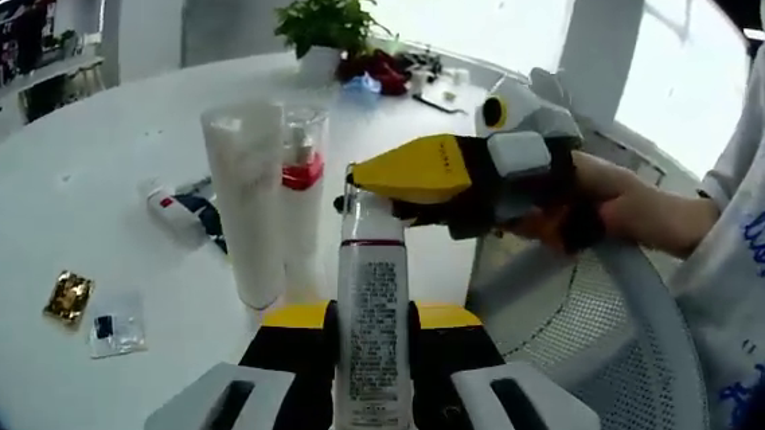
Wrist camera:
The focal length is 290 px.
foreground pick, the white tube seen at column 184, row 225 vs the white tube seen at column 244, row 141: white tube seen at column 244, row 141
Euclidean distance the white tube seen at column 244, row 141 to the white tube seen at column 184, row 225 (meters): 0.207
